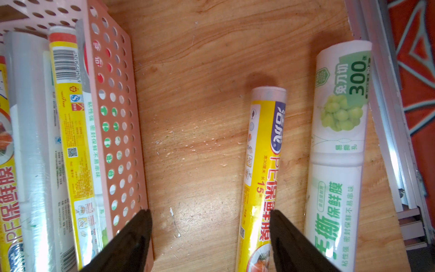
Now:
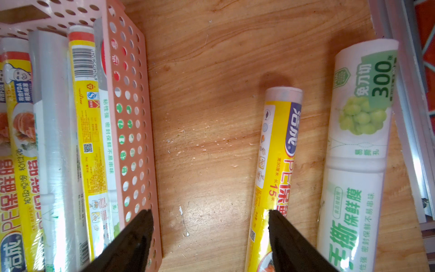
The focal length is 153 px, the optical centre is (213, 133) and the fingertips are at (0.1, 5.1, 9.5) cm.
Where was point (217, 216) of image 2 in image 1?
[208, 215]
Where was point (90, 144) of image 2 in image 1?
[75, 149]
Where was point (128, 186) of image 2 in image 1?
[116, 190]
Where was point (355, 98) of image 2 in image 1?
[334, 96]
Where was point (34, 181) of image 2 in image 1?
[4, 191]
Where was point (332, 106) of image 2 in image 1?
[314, 104]
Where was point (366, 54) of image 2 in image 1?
[343, 55]
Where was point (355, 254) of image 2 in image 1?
[338, 245]
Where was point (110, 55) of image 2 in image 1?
[92, 56]
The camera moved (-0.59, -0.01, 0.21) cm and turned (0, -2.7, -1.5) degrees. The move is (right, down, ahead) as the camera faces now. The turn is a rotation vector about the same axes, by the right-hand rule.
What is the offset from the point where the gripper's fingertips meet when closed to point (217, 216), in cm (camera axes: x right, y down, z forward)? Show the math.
Same point in image 1: (208, 215)
Lens distortion: small
Without the rotation = (208, 215) rotated by (0, 2.7, 1.5) degrees = (213, 215)
Shift in x = 213 - 217 = -4 px, too small to triangulate
Depth ~ 21.6 cm
Right of the camera ~ 0.6 cm
Down from the camera ~ 11.0 cm
Offset = (right, down, depth) - fingertips = (0.6, 11.0, 21.6) - (0.1, 5.1, 9.5) = (0.5, 5.9, 12.1) cm
Between the fingers? no
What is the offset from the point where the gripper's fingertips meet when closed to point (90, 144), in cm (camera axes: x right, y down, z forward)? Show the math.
Same point in image 1: (75, 149)
Lens distortion: small
Without the rotation = (75, 149) rotated by (0, 2.7, 1.5) degrees = (87, 145)
Shift in x = 87 - 90 = -3 px, too small to triangulate
Depth ~ 18.7 cm
Right of the camera = (x - centre x) * depth / focal length = (90 - 213) * 18.7 / 153 = -15.0 cm
Down from the camera = (y - centre y) * depth / focal length = (144 - 133) * 18.7 / 153 = 1.3 cm
Offset = (right, down, depth) - fingertips = (-15.0, 1.3, 18.7) - (0.1, 5.1, 9.5) = (-15.1, -3.8, 9.2) cm
Between the fingers? no
